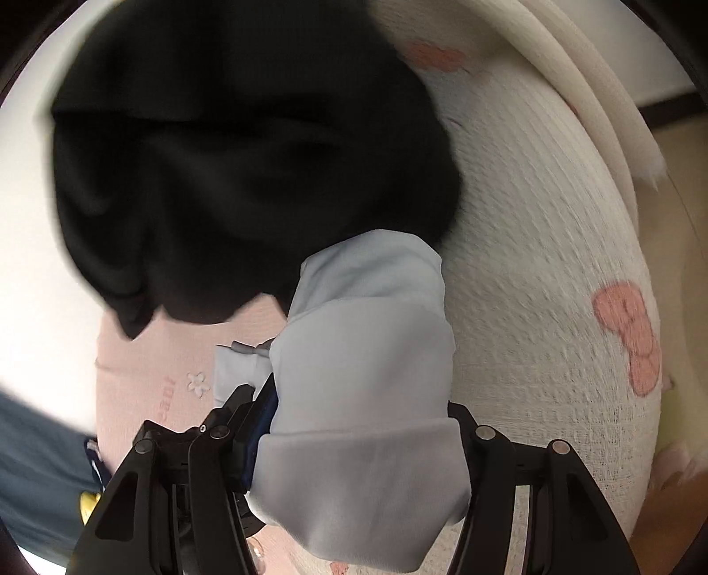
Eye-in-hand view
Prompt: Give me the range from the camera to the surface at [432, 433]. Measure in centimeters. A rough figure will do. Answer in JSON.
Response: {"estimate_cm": 7}

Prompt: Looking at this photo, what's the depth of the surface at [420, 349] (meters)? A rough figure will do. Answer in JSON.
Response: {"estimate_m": 0.10}

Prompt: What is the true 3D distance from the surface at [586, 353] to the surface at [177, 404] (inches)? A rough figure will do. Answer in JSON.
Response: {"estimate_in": 25}

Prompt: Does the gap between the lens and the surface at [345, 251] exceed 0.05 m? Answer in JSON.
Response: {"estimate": true}

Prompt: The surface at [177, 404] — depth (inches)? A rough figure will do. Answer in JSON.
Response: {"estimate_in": 18}

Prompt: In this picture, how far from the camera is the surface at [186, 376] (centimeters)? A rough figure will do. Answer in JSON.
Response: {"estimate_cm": 48}

